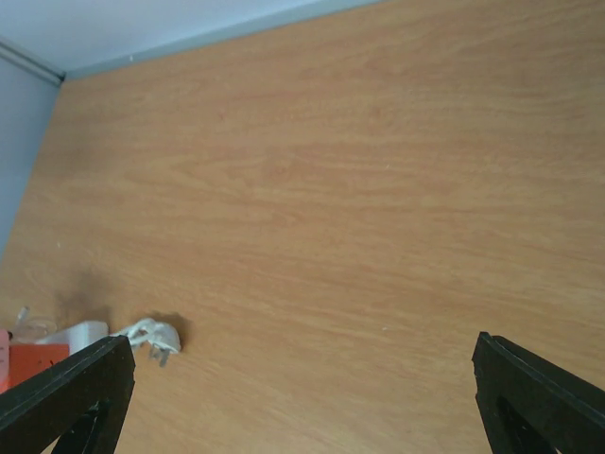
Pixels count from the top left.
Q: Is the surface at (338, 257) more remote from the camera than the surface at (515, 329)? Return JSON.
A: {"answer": true}
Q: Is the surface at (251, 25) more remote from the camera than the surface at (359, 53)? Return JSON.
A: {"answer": true}
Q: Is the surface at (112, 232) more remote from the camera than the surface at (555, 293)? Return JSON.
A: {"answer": true}
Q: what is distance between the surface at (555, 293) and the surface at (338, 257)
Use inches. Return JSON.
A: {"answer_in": 6.0}
